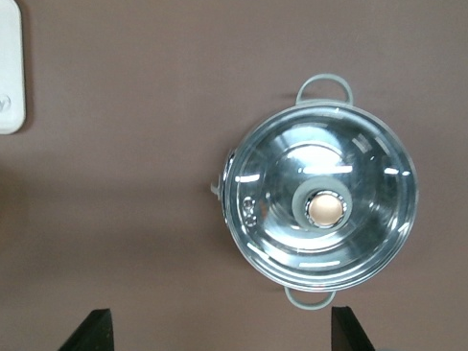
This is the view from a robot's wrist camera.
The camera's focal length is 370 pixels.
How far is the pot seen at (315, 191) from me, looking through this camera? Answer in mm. The pot seen at (315, 191) sits about 423mm away.
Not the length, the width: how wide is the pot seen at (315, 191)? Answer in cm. Roughly 24.2cm.
